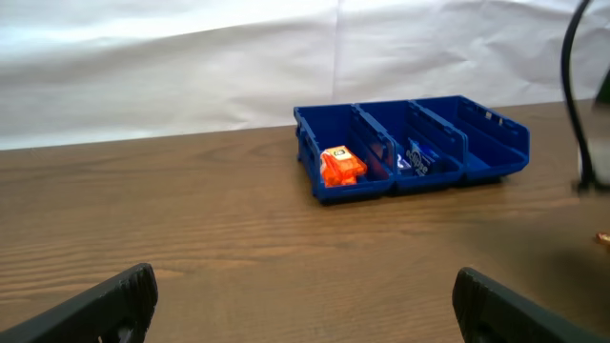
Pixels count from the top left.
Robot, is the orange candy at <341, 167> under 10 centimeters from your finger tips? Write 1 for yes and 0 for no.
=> 0
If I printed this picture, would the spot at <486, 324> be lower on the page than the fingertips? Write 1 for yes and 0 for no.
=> 1
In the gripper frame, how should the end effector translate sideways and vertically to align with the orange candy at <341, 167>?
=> 3.8 centimeters right, then 10.3 centimeters down
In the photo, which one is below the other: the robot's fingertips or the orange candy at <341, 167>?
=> the robot's fingertips
